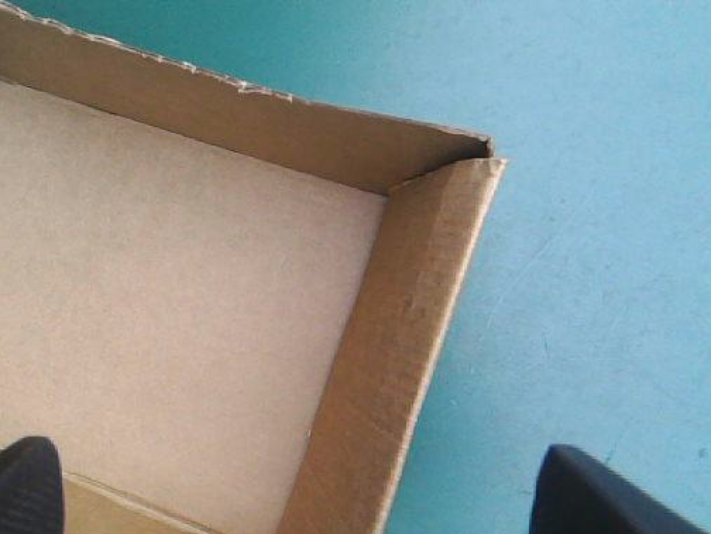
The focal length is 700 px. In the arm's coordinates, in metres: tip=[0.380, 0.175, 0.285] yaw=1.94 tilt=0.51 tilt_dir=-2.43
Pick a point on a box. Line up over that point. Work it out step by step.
Box: at (186, 274)
Where the gripper would land: (355, 439)
Gap right in the image ≈ -0.089 m
Gap up in the image ≈ 0.070 m
Image right, in the arm's axes = (cos(yaw), sin(yaw)) = (cos(1.94), sin(1.94)) = (-0.361, 0.933)
Image up, in the arm's axes = (-sin(yaw), cos(yaw)) = (-0.933, -0.361)
Move = gap right × image right + gap up × image up = -0.089 × (-0.361, 0.933) + 0.070 × (-0.933, -0.361) = (-0.033, -0.108) m
Target = tip + move = (0.380, 0.175) + (-0.033, -0.108) = (0.347, 0.067) m
Distance to move = √((-0.033)² + (-0.108)²) = 0.113 m
Lined up already (within 0.02 m)? 0.113 ≥ 0.02, so no
